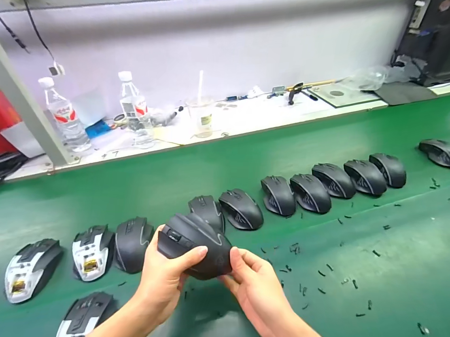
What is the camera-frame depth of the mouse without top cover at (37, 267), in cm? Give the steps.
Edges: (53, 239), (9, 302)
True size across the line of sight: about 14.6 cm
Size in pixels = sqrt((53 - 9)^2 + (302 - 239)^2) = 77 px
Focal length: about 230 px
Distance = focal length * true size / size in pixels = 230 * 14.6 / 77 = 43.6 cm
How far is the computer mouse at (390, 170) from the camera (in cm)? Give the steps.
Edges: (375, 153), (402, 187)
True size across the line of sight: about 11.3 cm
Size in pixels = sqrt((402 - 375)^2 + (187 - 153)^2) = 43 px
Distance = focal length * true size / size in pixels = 230 * 11.3 / 43 = 60.4 cm
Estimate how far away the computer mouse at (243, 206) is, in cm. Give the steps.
Edges: (227, 190), (255, 230)
True size across the line of sight: about 11.0 cm
Size in pixels = sqrt((255 - 227)^2 + (230 - 190)^2) = 49 px
Distance = focal length * true size / size in pixels = 230 * 11.0 / 49 = 51.6 cm
